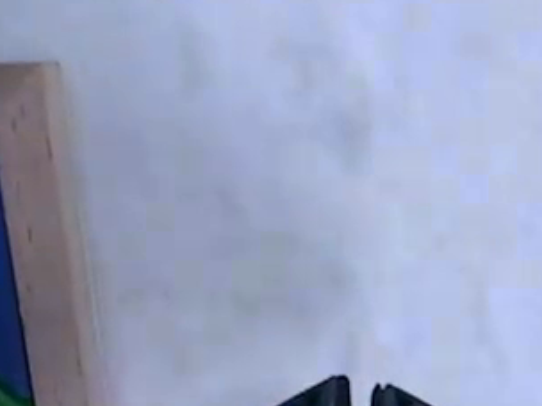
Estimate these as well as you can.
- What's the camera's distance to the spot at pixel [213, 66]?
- 0.139 meters.
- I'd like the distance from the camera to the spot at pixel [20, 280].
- 0.145 meters.
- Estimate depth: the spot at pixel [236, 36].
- 0.137 meters.
